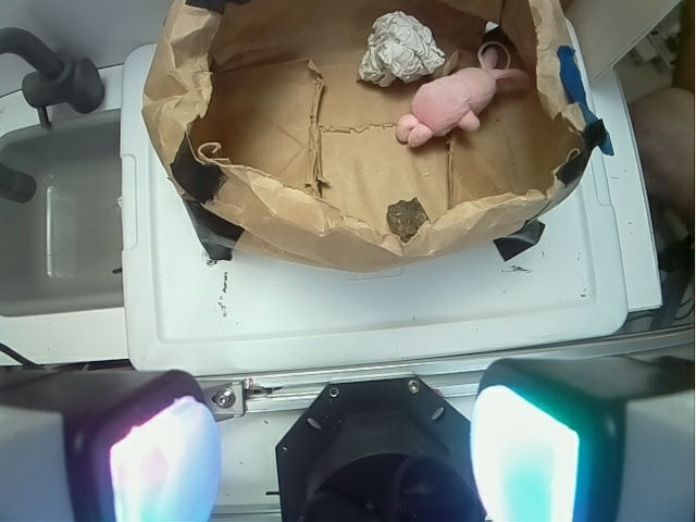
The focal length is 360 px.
Tell me the distance between the camera and the sink at x=61, y=230. Measure in cm.
Answer:
37.7
how much behind pixel x=420, y=201 is pixel x=48, y=253
Measure in cm.
Answer:
8.5
Of pixel x=287, y=246 and pixel x=611, y=71, is the latter farther from the camera? (Y/N)
Answer:
Y
At what distance from the camera does the rock at x=408, y=216 appear in cm?
Answer:
26.6
